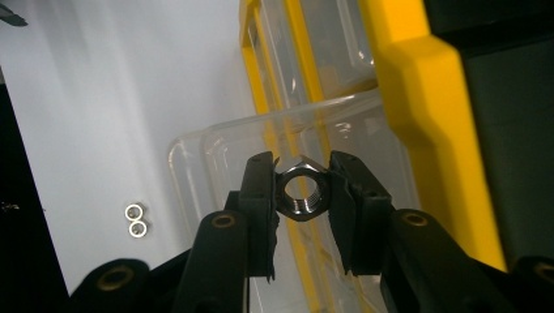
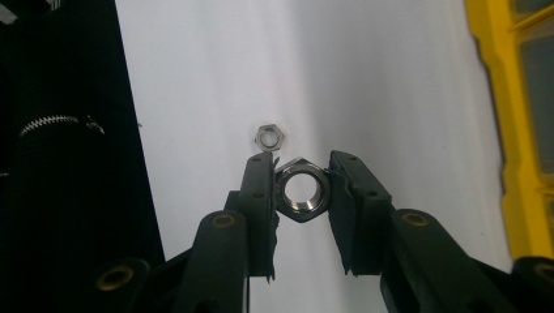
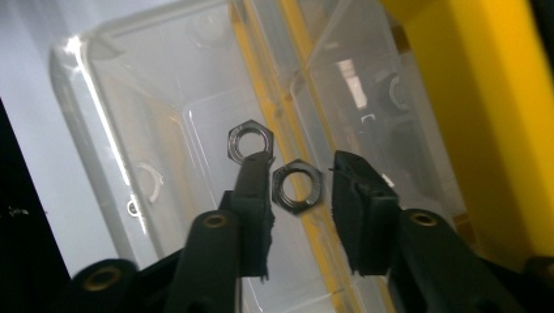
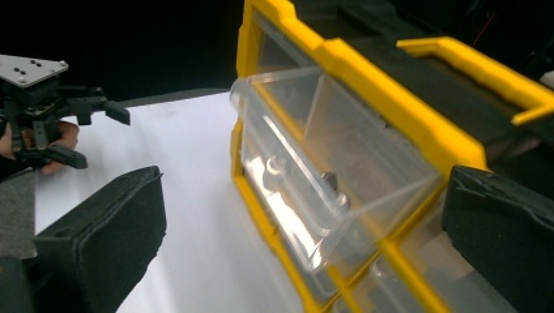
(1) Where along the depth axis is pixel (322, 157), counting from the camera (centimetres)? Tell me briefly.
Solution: 26.4 centimeters from the camera.
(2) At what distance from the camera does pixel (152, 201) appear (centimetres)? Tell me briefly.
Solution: It's roughly 8.1 centimeters from the lens.
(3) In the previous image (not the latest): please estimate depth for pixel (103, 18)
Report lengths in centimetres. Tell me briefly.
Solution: 34.1 centimeters from the camera.
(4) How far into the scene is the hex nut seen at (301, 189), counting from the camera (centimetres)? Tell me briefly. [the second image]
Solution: 23.2 centimeters.
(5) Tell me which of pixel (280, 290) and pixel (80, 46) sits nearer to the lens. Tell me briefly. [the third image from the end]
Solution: That's pixel (280, 290).
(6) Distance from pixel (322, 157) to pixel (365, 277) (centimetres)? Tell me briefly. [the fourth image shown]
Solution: Looks like 11.4 centimeters.
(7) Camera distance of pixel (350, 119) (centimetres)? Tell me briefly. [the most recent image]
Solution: Approximately 22.1 centimeters.
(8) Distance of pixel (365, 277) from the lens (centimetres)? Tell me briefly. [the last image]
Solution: The camera is 25.3 centimeters from pixel (365, 277).
